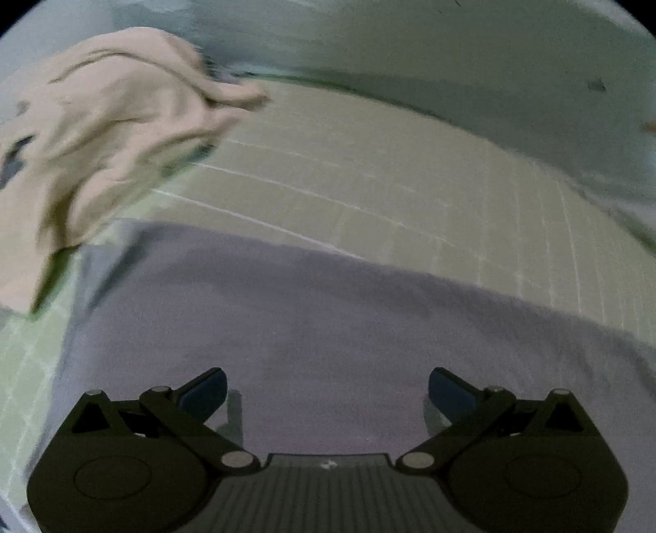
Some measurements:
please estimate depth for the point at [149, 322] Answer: 17.6 cm
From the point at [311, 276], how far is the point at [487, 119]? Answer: 31.7 cm
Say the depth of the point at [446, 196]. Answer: 23.1 cm
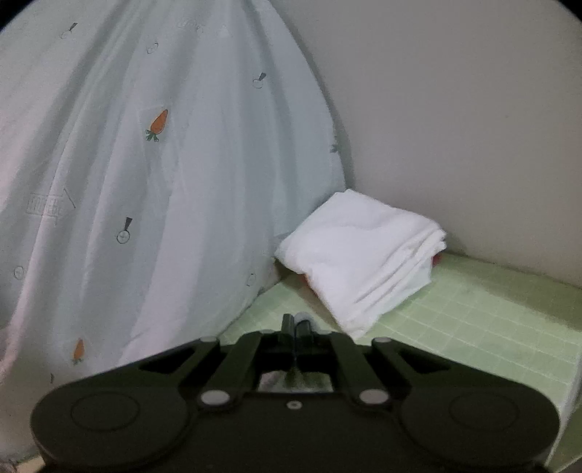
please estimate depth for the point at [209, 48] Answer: 44.1 cm
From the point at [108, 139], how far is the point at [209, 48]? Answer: 28.5 cm
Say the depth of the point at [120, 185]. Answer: 40.3 cm
